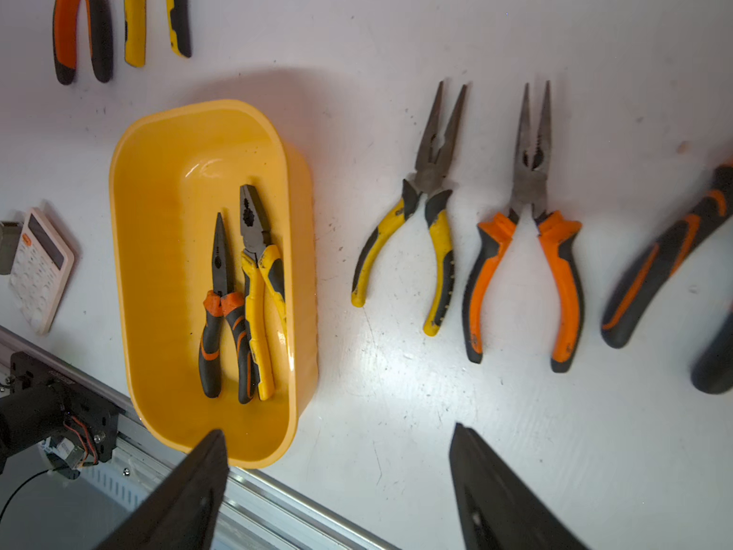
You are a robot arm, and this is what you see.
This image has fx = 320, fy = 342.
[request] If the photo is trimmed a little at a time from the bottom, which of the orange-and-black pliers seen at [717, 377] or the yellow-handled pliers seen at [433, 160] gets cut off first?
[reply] the orange-and-black pliers
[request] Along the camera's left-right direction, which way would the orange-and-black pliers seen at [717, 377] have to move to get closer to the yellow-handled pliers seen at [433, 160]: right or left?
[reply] left
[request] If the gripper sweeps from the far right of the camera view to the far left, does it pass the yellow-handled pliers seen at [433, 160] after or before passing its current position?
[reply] before
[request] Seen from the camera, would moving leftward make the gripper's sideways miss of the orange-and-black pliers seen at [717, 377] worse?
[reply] yes
